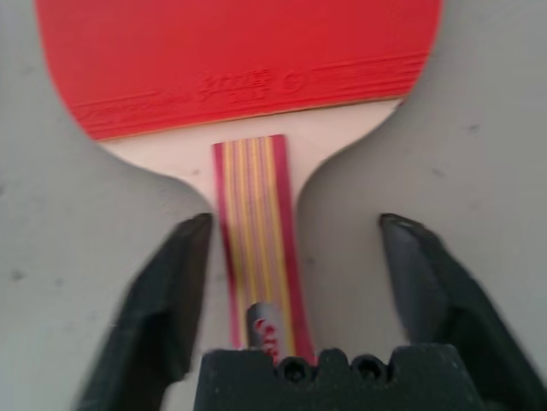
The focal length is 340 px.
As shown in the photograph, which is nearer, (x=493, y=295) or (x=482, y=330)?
(x=482, y=330)

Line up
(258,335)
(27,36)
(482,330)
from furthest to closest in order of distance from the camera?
(27,36)
(258,335)
(482,330)

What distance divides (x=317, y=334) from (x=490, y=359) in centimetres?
6.0

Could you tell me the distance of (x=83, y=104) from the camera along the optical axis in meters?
0.113

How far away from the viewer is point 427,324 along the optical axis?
83mm

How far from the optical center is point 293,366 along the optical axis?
6.2 cm

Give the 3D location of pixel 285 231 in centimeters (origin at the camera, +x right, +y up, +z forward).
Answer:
(0.5, -0.8, 10.8)

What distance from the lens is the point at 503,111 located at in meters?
0.115

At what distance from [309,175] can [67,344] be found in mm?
117

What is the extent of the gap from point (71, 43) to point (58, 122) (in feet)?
0.138

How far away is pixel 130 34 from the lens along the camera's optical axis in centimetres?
11.4

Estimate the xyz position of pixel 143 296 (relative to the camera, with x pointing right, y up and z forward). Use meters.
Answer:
(-0.028, -0.021, 0.076)

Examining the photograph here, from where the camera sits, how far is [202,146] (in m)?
0.114

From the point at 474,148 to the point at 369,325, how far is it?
7.1 cm

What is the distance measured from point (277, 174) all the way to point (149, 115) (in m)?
0.049

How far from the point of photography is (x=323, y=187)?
12.2 centimetres

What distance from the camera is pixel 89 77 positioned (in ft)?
0.371

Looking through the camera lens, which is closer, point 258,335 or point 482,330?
point 482,330

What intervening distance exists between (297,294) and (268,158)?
4.4 cm

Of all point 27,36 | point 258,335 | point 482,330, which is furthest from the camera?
point 27,36

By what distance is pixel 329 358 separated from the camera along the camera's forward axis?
62 mm

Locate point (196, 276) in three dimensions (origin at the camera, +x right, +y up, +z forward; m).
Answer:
(-0.019, -0.019, 0.090)
